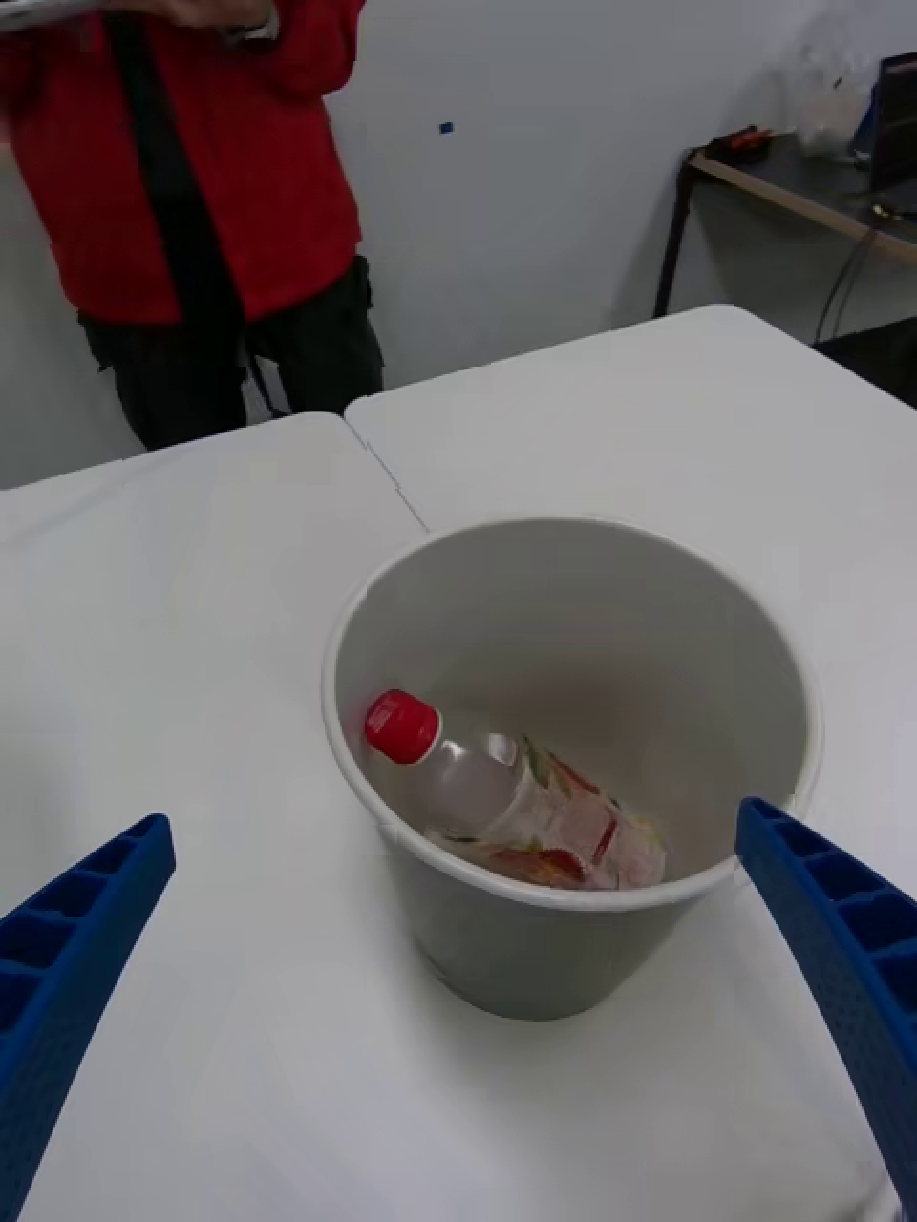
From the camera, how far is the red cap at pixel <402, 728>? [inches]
14.4 in

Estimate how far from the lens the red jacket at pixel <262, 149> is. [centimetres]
94.6 cm

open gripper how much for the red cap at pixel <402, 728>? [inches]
1.4 in

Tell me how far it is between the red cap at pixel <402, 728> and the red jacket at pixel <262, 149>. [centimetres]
89.7 cm

